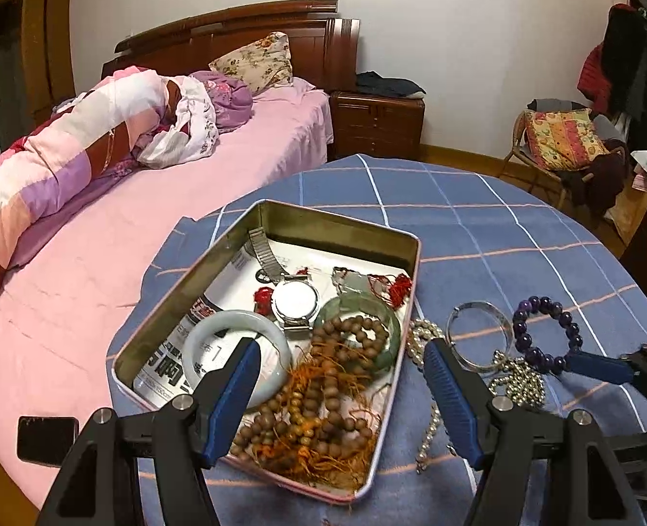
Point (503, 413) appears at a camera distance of 6.2 centimetres.
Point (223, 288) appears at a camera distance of 23.3 centimetres.
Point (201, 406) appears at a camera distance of 7.3 centimetres.
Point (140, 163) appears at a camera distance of 79.1 centimetres.
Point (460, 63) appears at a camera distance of 149.4 centimetres.
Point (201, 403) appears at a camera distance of 7.4 centimetres.
